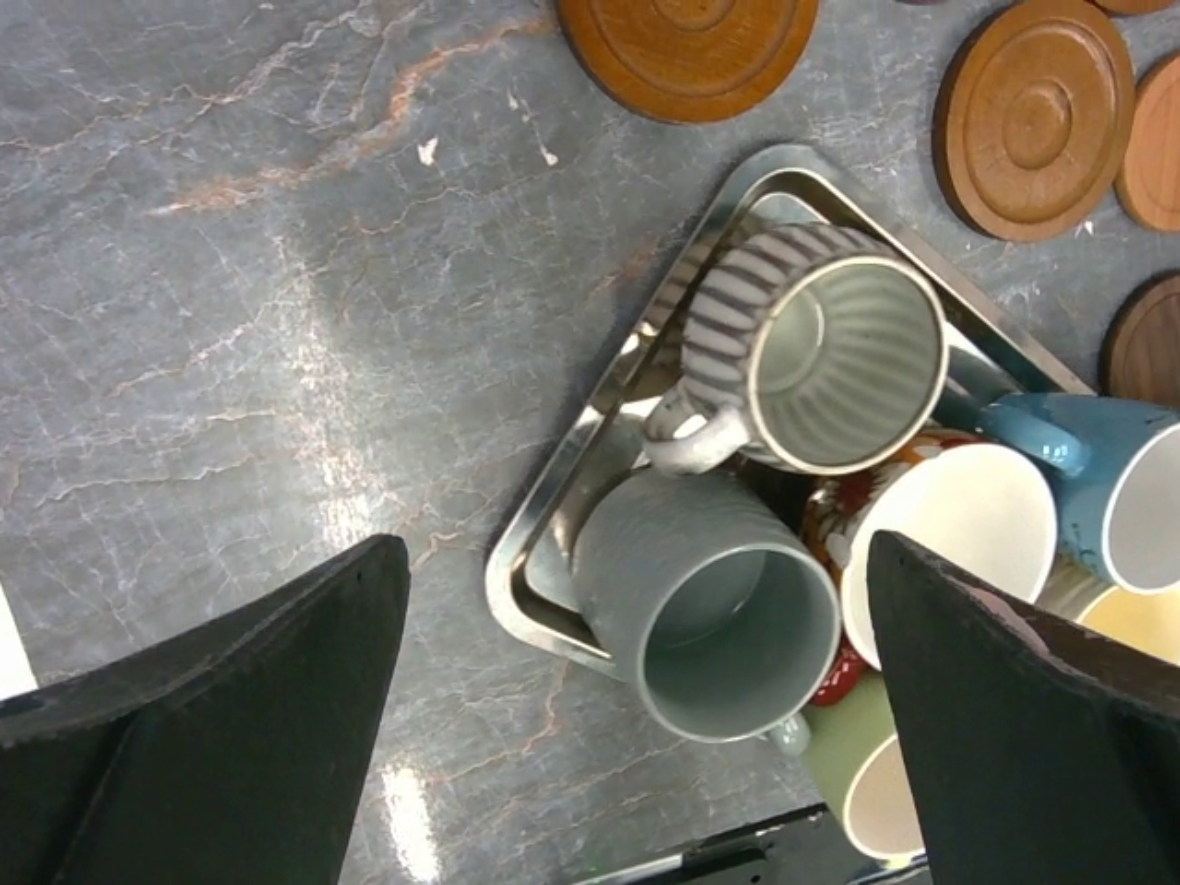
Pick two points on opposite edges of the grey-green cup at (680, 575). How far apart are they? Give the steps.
Physical span ≈ 12.2 cm
Edges: (609, 492), (795, 709)
Apparent span = √((795 - 609)² + (709 - 492)²) = 286 px
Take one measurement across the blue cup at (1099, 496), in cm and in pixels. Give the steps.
Physical span ≈ 7.7 cm
Edges: (1083, 563), (1124, 400)
Apparent span = √((1124 - 1083)² + (563 - 400)²) = 168 px
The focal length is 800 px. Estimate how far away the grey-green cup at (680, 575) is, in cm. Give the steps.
Depth = focal length × physical span / apparent span = 800 × 12.2 / 286 = 34.1 cm
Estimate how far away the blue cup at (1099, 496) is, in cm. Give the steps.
Depth = focal length × physical span / apparent span = 800 × 7.7 / 168 = 36.7 cm
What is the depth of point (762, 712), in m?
0.33
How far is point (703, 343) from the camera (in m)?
0.32
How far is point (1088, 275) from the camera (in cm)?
42.4
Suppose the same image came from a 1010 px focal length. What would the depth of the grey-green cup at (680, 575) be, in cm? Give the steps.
Depth = focal length × physical span / apparent span = 1010 × 12.2 / 286 = 43.1 cm
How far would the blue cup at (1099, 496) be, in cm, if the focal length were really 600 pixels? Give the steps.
Depth = focal length × physical span / apparent span = 600 × 7.7 / 168 = 27.5 cm
